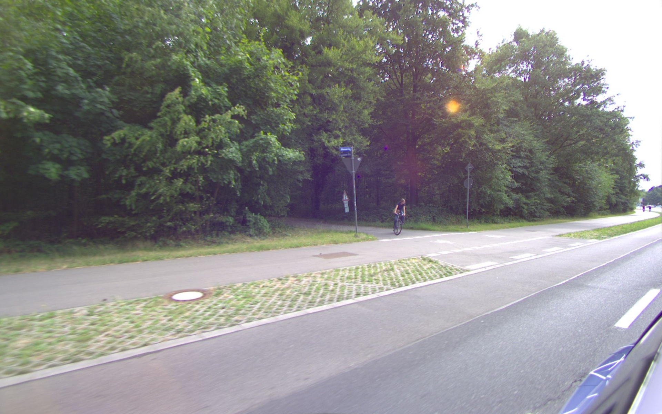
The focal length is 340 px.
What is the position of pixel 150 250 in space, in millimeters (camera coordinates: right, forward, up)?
(-4848, 9397, -1243)

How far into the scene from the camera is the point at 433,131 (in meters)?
23.9

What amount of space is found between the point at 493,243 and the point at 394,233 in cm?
464

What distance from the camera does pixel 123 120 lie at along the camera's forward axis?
10.3 meters

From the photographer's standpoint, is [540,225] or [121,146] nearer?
[121,146]

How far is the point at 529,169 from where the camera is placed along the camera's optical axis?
86.2ft

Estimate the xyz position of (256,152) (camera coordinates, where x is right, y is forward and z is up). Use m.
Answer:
(-2.37, 11.57, 1.63)

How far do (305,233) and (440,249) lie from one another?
18.1ft

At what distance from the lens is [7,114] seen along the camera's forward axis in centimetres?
746

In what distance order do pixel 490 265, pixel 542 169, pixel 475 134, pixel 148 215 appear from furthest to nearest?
pixel 542 169, pixel 475 134, pixel 148 215, pixel 490 265

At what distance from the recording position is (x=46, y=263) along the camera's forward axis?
763 cm

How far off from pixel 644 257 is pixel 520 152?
766 inches

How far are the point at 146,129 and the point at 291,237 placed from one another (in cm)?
563

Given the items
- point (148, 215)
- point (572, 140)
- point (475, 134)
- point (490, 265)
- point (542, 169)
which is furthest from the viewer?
point (572, 140)

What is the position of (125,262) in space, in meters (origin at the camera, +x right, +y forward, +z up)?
(-4.64, 7.91, -1.33)

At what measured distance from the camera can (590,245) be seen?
12.9m

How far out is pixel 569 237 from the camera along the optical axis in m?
15.9

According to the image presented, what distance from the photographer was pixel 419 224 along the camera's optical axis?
19883 millimetres

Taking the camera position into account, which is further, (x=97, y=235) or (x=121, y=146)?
(x=97, y=235)

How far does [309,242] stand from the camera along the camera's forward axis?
457 inches

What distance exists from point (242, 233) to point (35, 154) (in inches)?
244

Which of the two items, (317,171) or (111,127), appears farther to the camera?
(317,171)

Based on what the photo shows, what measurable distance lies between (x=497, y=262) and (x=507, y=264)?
1.30ft
